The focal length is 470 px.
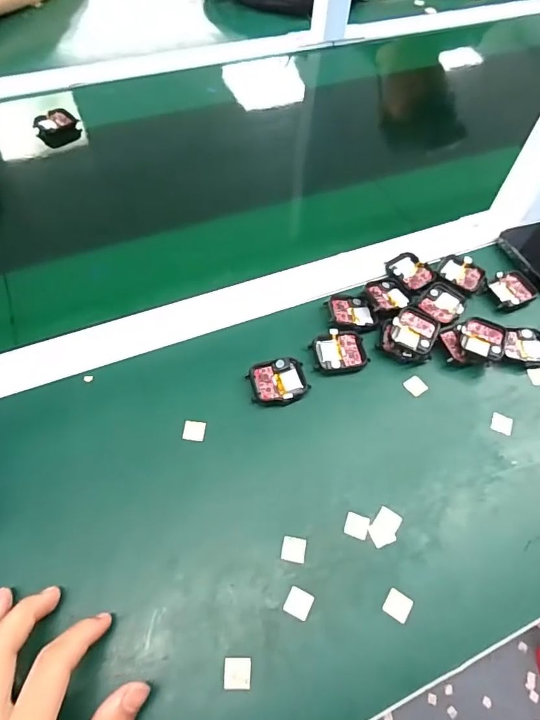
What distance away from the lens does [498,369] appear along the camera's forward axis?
1.368ft

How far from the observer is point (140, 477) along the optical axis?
1.152ft

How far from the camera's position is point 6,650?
0.257m

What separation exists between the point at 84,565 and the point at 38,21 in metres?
0.861

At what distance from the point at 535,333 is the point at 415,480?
18.8cm

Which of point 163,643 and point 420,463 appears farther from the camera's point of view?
point 420,463

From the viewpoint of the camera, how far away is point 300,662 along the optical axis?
0.957 feet

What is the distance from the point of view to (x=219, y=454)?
366 millimetres

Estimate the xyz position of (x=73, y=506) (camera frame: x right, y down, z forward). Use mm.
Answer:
(-139, 104, 334)

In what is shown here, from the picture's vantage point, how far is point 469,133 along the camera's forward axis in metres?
1.179

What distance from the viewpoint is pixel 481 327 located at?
1.381 ft

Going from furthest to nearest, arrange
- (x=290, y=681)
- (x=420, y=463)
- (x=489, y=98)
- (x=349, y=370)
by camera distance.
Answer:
(x=489, y=98) → (x=349, y=370) → (x=420, y=463) → (x=290, y=681)

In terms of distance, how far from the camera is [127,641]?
0.295 meters

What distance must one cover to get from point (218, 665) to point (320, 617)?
70mm

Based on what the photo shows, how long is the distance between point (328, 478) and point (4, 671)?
227mm

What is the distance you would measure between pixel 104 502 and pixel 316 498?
15.3 cm

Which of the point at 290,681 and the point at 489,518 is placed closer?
the point at 290,681

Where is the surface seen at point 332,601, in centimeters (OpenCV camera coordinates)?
(4.1, 15.9, 31.1)

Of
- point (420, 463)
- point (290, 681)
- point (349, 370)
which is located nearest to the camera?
point (290, 681)

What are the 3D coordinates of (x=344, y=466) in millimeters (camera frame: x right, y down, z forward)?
(58, 82, 364)

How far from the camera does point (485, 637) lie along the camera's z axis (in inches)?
11.92

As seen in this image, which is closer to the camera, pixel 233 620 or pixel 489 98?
pixel 233 620

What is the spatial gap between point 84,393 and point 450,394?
30.2 cm
